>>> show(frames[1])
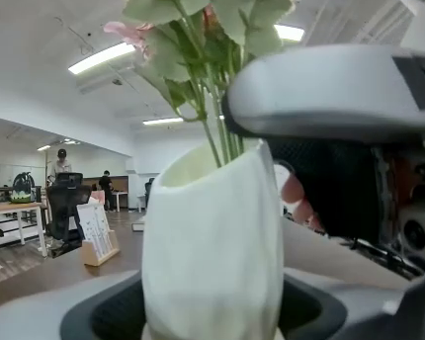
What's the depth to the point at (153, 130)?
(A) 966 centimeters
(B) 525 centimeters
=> (B)
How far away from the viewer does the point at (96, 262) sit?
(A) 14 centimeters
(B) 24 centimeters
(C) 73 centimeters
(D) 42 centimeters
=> (B)
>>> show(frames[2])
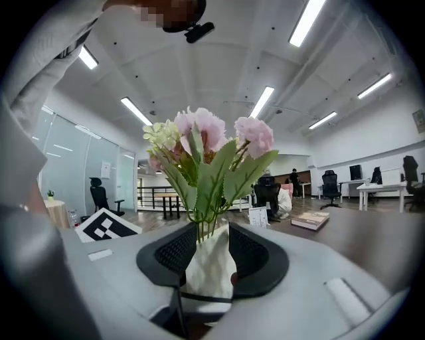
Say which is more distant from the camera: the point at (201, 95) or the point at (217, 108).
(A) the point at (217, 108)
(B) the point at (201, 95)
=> (A)
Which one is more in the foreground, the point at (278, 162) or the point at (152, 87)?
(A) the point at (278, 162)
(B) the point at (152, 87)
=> (B)
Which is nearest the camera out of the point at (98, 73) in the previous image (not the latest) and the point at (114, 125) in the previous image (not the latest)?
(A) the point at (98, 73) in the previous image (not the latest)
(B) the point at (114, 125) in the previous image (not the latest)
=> (A)
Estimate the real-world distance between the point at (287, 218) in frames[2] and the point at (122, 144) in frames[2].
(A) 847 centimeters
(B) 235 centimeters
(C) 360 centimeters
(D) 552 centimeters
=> (D)
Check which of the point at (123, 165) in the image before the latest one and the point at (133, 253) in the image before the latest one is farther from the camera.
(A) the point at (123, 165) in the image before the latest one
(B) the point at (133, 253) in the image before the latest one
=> (A)
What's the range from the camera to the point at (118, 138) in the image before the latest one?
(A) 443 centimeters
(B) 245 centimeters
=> (A)
